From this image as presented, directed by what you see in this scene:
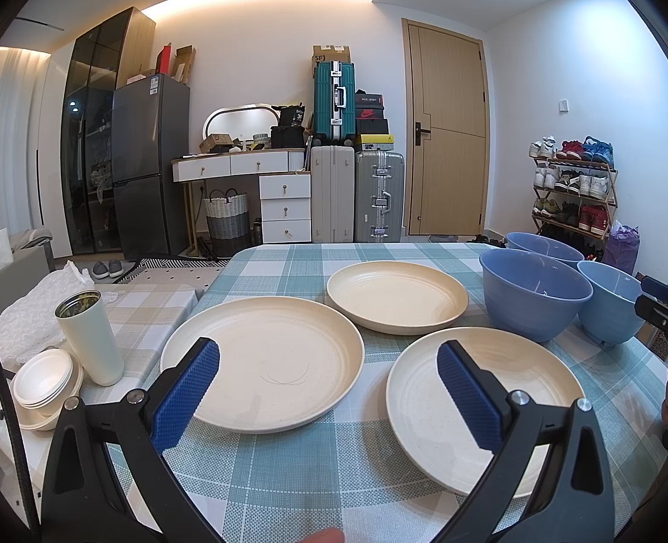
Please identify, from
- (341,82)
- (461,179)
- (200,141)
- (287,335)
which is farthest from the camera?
(461,179)

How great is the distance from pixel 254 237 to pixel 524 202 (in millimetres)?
2813

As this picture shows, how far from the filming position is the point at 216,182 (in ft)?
7.20

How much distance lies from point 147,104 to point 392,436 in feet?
9.06

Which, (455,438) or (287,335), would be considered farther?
(287,335)

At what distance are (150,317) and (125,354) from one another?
150mm

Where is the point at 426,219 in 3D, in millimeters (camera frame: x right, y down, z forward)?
(1075, -594, 2887)

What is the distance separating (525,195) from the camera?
2165 mm

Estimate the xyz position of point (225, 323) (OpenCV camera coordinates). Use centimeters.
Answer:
(-15.0, 7.4, 34.2)

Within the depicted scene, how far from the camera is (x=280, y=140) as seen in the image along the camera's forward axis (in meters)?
1.97

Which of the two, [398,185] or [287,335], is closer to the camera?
[287,335]

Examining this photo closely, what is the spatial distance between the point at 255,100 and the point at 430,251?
2351 millimetres

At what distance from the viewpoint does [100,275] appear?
5.680 ft

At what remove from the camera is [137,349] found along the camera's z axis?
1.355ft

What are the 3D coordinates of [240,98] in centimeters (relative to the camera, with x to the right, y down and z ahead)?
(-91.1, -169.3, 206.7)

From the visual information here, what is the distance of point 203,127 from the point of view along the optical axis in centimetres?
211.1

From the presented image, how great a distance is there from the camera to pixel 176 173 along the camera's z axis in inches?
75.42

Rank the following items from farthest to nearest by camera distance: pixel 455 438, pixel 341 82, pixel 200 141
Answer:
1. pixel 200 141
2. pixel 341 82
3. pixel 455 438

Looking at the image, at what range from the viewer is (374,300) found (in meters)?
0.43

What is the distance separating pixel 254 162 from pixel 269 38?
147.9 cm

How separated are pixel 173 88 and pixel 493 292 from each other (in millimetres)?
2785

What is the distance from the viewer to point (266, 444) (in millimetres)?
192

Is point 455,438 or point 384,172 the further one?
point 384,172
